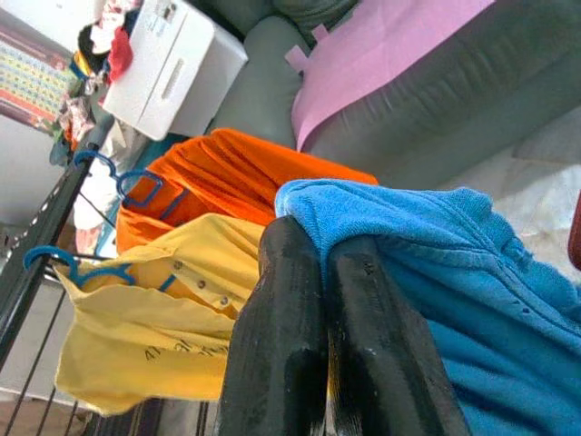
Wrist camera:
Looking at this photo, what's the depth of point x=64, y=275, in cm? A rough figure will do. Around 48 cm.
depth of point x=563, y=184
[cm] A rough figure will do. Roughly 77 cm.
closer one? point x=80, y=356 / point x=35, y=110 Point x=80, y=356 is in front.
